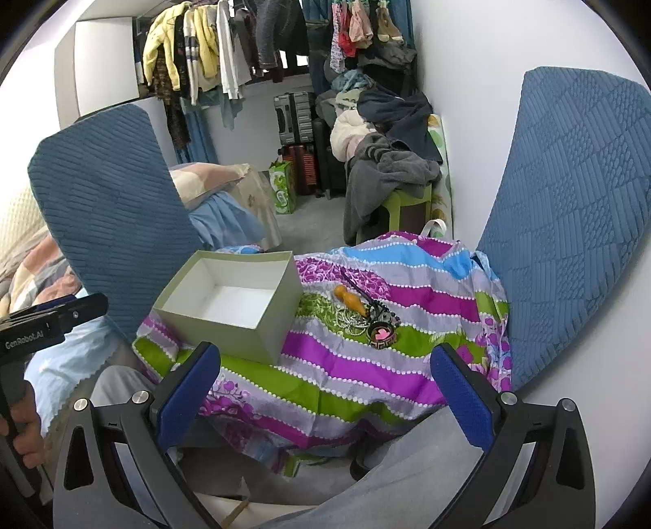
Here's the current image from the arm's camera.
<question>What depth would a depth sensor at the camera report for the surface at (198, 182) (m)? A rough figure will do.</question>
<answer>0.65</answer>
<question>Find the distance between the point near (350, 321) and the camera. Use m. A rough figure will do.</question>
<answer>0.46</answer>
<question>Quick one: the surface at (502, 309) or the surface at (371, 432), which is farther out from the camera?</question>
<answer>surface at (371, 432)</answer>
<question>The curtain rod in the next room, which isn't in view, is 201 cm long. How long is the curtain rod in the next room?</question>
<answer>201 cm</answer>
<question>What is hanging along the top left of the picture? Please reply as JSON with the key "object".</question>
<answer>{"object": "clothes"}</answer>
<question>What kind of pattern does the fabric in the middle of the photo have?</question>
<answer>Colorful stripes with floral designs</answer>
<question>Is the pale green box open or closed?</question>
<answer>Open</answer>
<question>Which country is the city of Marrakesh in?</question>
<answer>Marrakesh is in Morocco.</answer>
